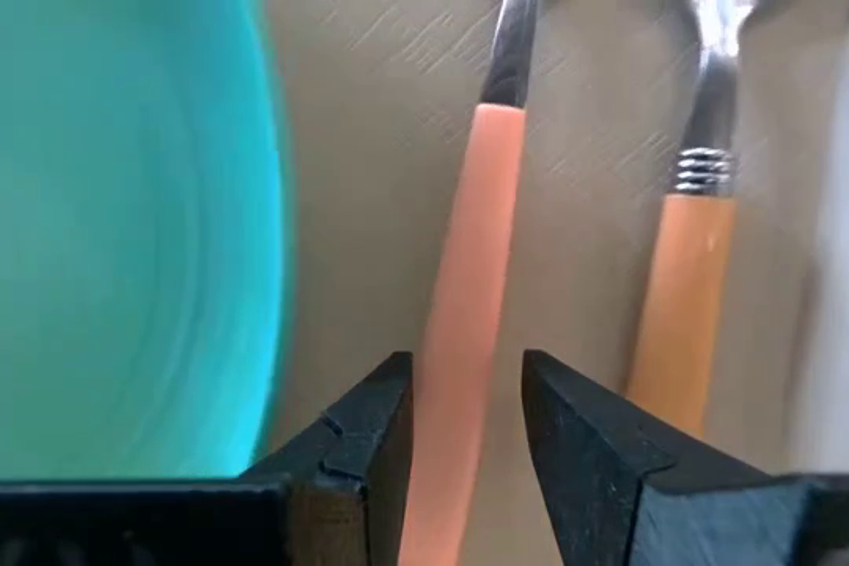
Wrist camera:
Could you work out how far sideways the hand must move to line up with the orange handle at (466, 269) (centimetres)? Roughly 0.1 centimeters to the left.
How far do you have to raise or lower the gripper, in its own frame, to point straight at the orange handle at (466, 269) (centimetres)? Estimate: 1.9 centimeters up.
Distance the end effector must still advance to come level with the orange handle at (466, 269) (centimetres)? I'd say 1.1 centimeters.
